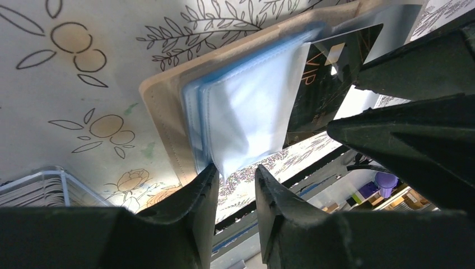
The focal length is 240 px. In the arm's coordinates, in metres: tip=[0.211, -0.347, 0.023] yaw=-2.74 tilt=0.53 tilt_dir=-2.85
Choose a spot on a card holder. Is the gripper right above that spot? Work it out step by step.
Card holder: pixel (238, 101)
Going straight down, the gripper lands at: (232, 162)
Gap right in the picture ≈ 0.004 m
Gap up in the picture ≈ 0.051 m
Picture right, in the arm's axes = (cos(yaw), sin(yaw)) = (cos(-2.74), sin(-2.74)) = (-0.920, -0.391)
Picture up, in the arm's axes = (-sin(yaw), cos(yaw)) = (0.391, -0.920)
Move = gap right × picture right + gap up × picture up = 0.004 × (-0.920, -0.391) + 0.051 × (0.391, -0.920) = (0.016, -0.048) m
Target = tip + move = (0.211, -0.347) + (0.016, -0.048) = (0.227, -0.395) m
Length of the move = √(0.016² + (-0.048)²) = 0.051 m
Lined up (within 0.02 m)? 0.051 ≥ 0.02, so no
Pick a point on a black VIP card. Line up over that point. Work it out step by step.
Black VIP card: pixel (339, 53)
Going straight down, the gripper lands at: (232, 162)
Gap right in the picture ≈ 0.060 m
Gap up in the picture ≈ 0.060 m
Picture right, in the arm's axes = (cos(yaw), sin(yaw)) = (cos(-2.74), sin(-2.74)) = (-0.920, -0.391)
Picture up, in the arm's axes = (-sin(yaw), cos(yaw)) = (0.391, -0.920)
Move = gap right × picture right + gap up × picture up = 0.060 × (-0.920, -0.391) + 0.060 × (0.391, -0.920) = (-0.032, -0.079) m
Target = tip + move = (0.211, -0.347) + (-0.032, -0.079) = (0.179, -0.426) m
Length of the move = √((-0.032)² + (-0.079)²) = 0.085 m
Already lined up (within 0.02 m)? 0.085 ≥ 0.02, so no
